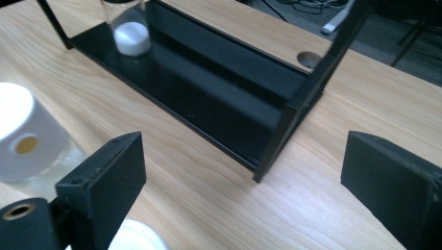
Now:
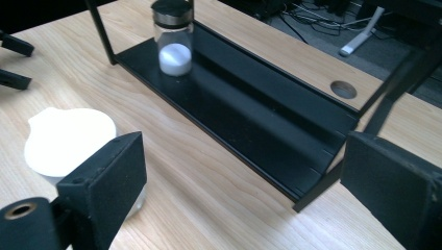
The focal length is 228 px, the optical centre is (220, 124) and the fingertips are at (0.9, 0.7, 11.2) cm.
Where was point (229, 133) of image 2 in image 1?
[188, 110]
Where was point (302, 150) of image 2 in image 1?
[264, 121]
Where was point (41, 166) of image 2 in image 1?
out of view
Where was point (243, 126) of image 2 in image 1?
[203, 101]
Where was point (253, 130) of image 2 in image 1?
[213, 105]
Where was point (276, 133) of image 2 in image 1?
[237, 107]
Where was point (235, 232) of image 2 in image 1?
[192, 207]
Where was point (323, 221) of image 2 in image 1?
[284, 189]
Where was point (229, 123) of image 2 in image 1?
[188, 99]
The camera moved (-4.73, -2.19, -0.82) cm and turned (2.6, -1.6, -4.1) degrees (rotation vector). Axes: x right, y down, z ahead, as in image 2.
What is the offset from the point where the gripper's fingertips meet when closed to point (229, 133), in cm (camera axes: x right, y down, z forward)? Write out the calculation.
In image 1: (188, 110)
Lens distortion: small
Corrected for the turn = (188, 110) rotated by (-2.6, 1.6, 4.1) degrees = (195, 118)
Parallax in x = 195 - 229 = -34 px
Pixels from centre = 195 - 220 = -25 px
Depth = (focal length * move right - pixels from centre * move ahead) / parallax = (228 * (-4.73) - (-25) * (-0.82)) / (-34) = (-1078.44 - 20.5) / (-34) = -1098.94 / (-34) = 32.3 cm
Right of the camera = (x - centre x) * depth / focal length = (229 - 220) * 32.3 / 228 = 1.3 cm
Down from the camera = (y - centre y) * depth / focal length = (133 - 124) * 32.3 / 228 = 1.3 cm
From the fingertips = (right, down, depth) - fingertips = (1.3, 1.3, 32.3) - (0.9, 0.7, 11.2) = (0.4, 0.6, 21.1) cm
Between the fingers? no
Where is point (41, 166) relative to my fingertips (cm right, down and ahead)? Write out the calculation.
In image 1: out of view, so can't triangulate
Depth: about 14.9 cm
Right of the camera: about -11.9 cm
Down from the camera: about 2.7 cm
From the fingertips = (right, down, depth) - fingertips = (-11.9, 2.7, 14.9) - (0.9, 0.7, 11.2) = (-12.8, 2.0, 3.7) cm
Between the fingers? no
